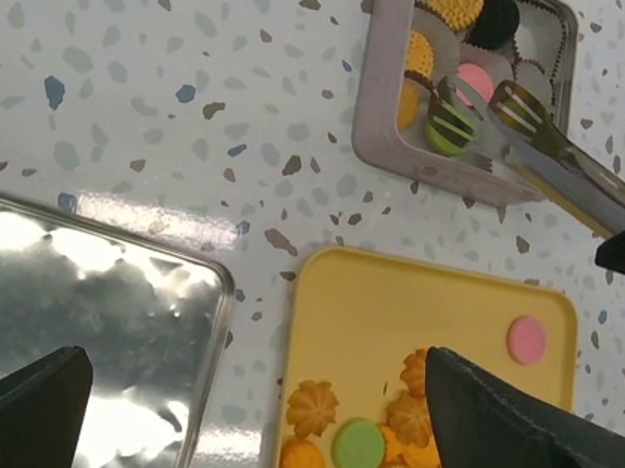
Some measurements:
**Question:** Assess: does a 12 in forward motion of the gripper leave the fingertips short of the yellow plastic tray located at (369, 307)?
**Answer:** no

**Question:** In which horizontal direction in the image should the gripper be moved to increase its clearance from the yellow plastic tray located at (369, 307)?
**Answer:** left

